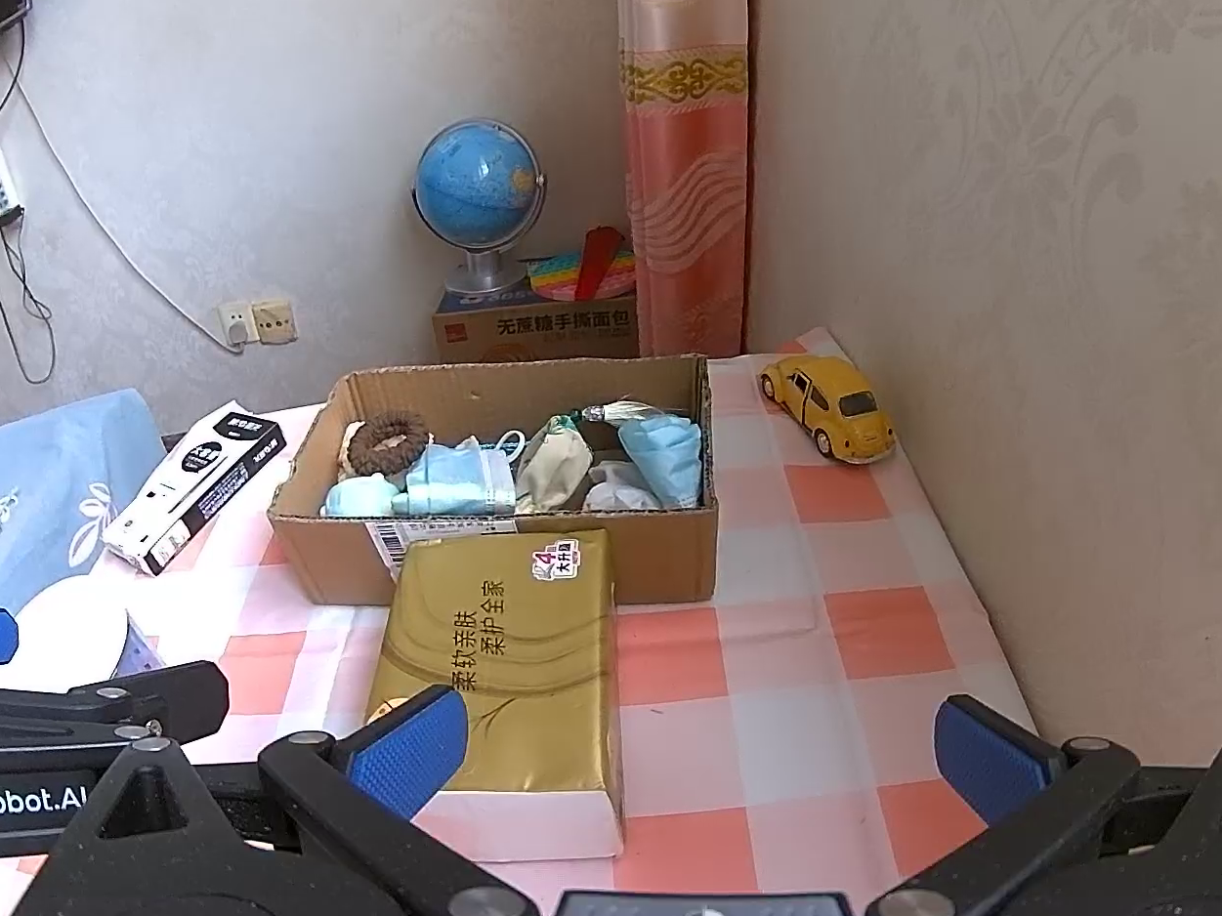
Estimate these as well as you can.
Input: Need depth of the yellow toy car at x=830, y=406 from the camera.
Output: It's roughly 0.448 metres from the lens.
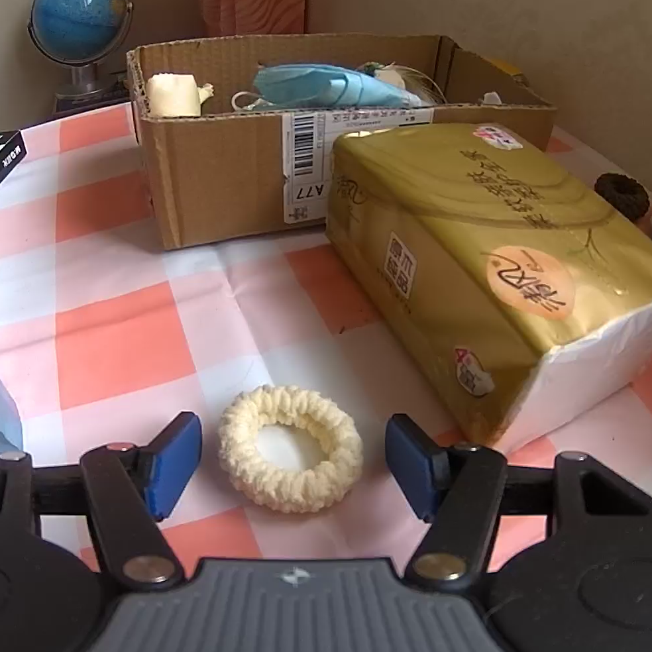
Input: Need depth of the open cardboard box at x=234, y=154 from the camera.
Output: It's roughly 0.202 metres from the lens.
